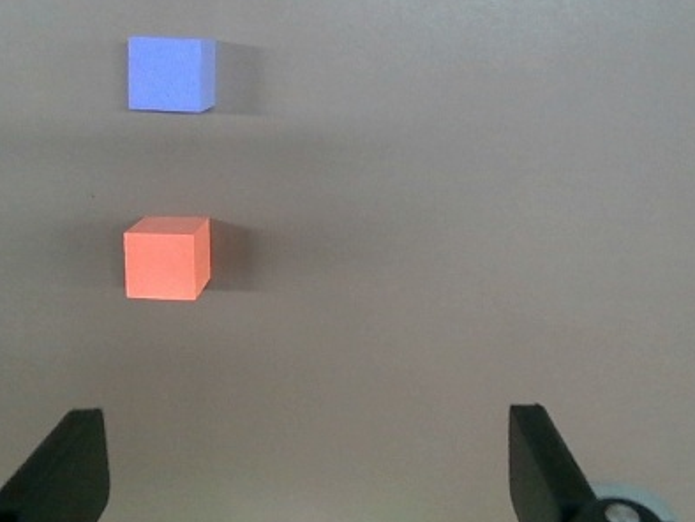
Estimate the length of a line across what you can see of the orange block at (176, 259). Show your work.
True size: about 7.8 cm
Opposite edges: (124, 259), (212, 259)
Size in the image = 212 - 124 = 88 px
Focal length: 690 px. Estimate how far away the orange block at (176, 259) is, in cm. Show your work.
Distance = focal length * true size / size in the image = 690 * 7.8 / 88 = 61.2 cm
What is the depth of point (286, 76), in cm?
62.2
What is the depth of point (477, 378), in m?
0.675
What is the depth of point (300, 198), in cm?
64.4
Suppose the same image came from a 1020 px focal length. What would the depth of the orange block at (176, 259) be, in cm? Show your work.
Distance = focal length * true size / size in the image = 1020 * 7.8 / 88 = 90.4 cm
